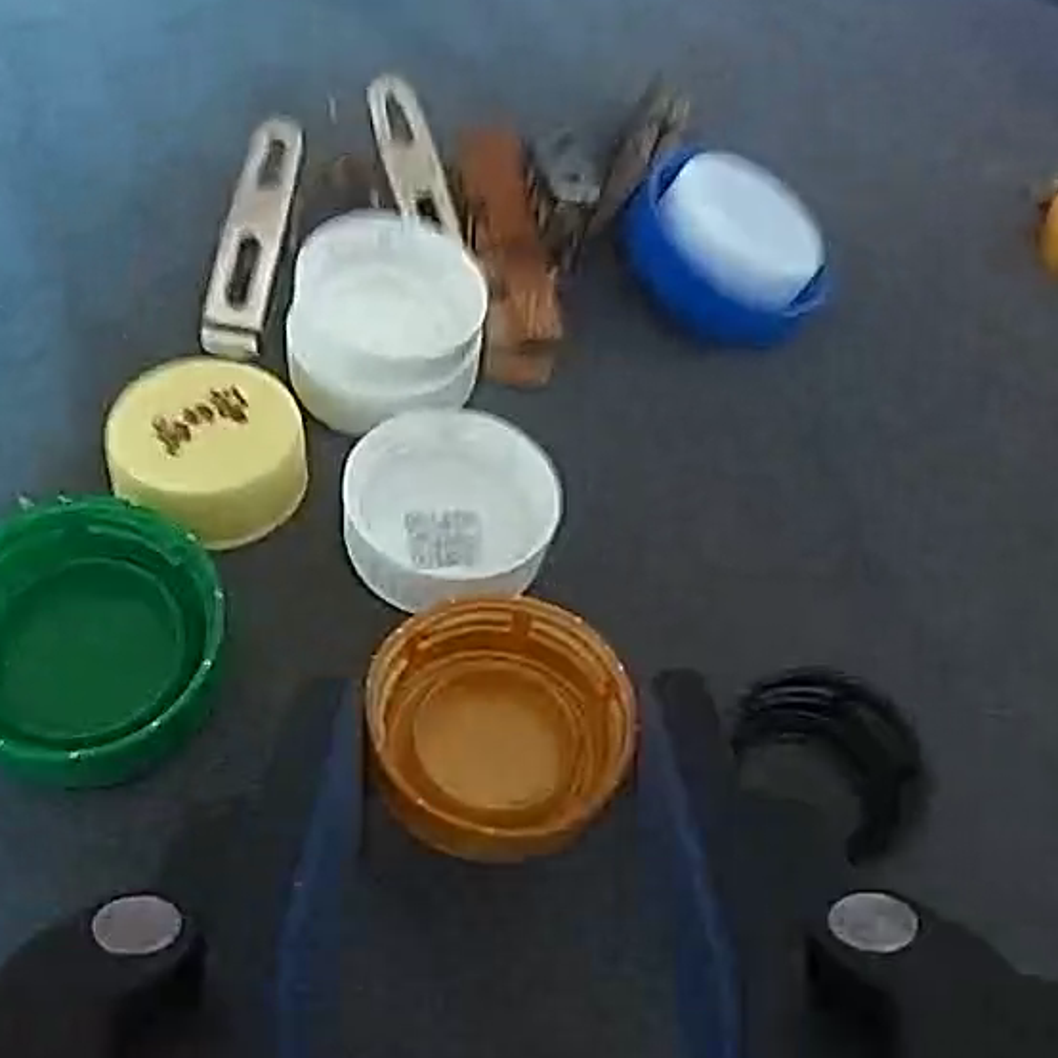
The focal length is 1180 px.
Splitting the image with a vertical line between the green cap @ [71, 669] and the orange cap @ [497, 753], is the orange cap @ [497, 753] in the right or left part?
right
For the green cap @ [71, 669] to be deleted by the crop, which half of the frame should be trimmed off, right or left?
left
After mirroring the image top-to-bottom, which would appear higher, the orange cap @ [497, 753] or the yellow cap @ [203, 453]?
the orange cap
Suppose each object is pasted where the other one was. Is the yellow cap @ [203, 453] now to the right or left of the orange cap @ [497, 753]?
right
